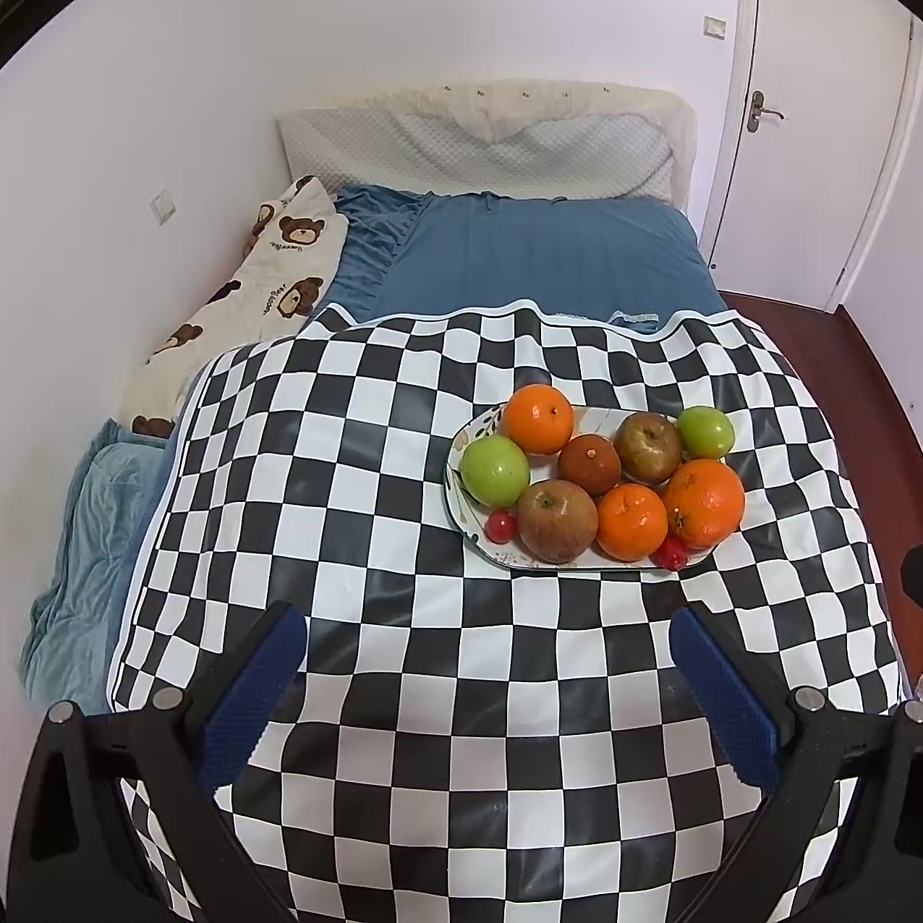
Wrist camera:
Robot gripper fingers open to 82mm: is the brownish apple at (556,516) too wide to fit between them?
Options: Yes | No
No
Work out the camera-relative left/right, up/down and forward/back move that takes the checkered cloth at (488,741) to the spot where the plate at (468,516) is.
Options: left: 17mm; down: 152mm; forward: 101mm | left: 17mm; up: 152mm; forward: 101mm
left: 17mm; up: 152mm; forward: 101mm
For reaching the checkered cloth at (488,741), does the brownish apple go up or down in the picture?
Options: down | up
down
